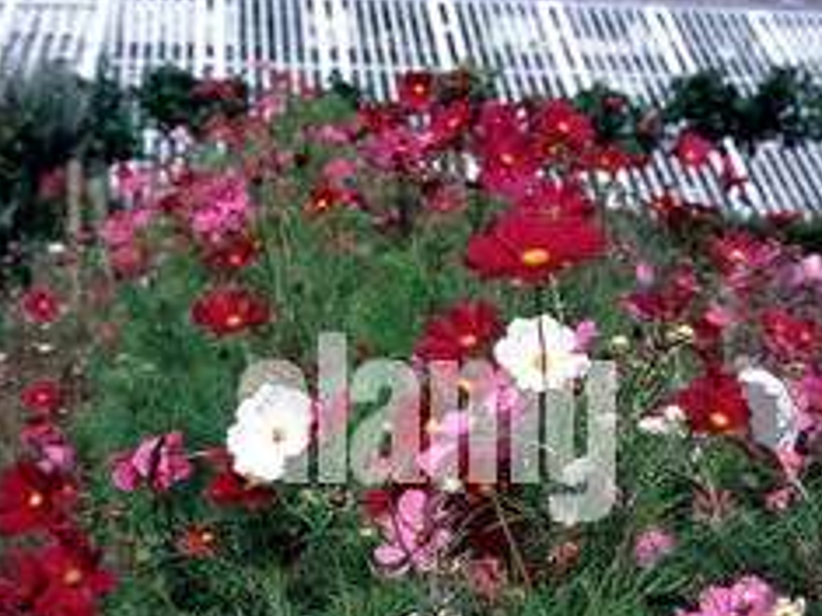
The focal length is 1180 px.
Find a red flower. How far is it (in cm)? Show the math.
Position in the image: (533, 250)
Edge pixels: (463, 257), (606, 239)
Span in the image = √((606 − 463)² + (257 − 239)²) = 144 px
True span ≈ 8.5 cm
Depth = focal length × true span / span in the image = 1180 × 8.5 / 144 = 69.7 cm
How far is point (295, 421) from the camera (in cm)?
78.4
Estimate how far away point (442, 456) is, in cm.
70.4
